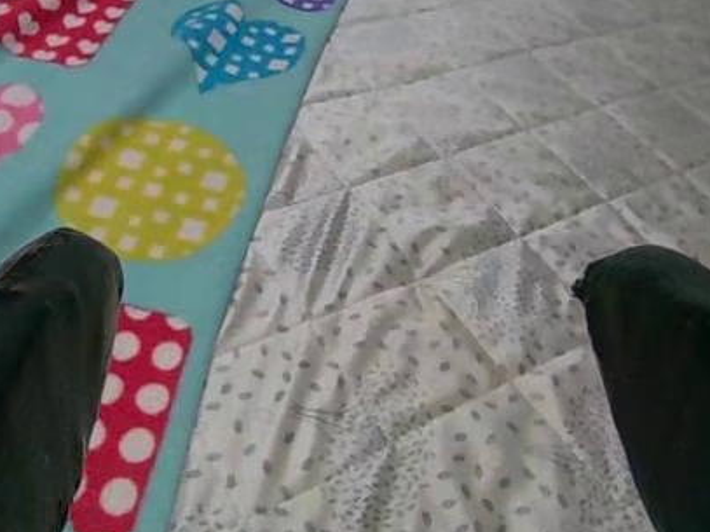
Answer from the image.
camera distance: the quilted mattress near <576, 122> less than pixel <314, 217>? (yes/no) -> No.
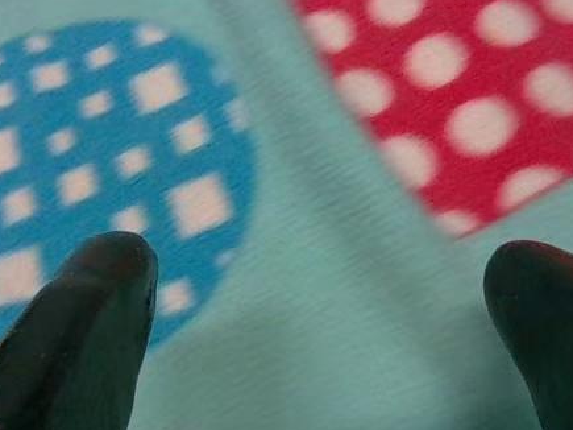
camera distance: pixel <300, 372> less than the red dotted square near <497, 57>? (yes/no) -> Yes.
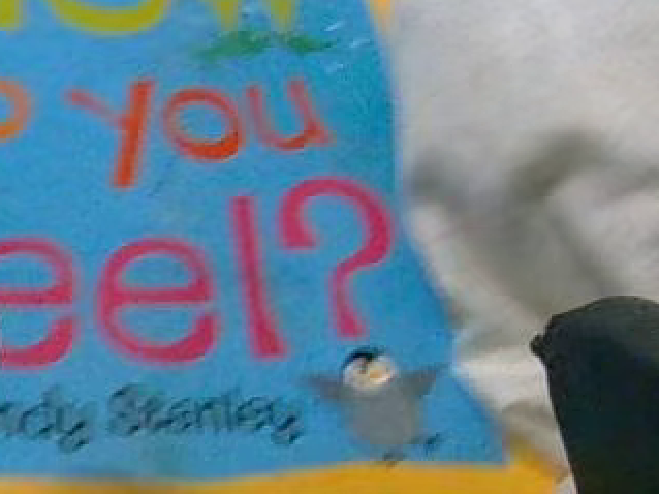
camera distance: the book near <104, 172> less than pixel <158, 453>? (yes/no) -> No.
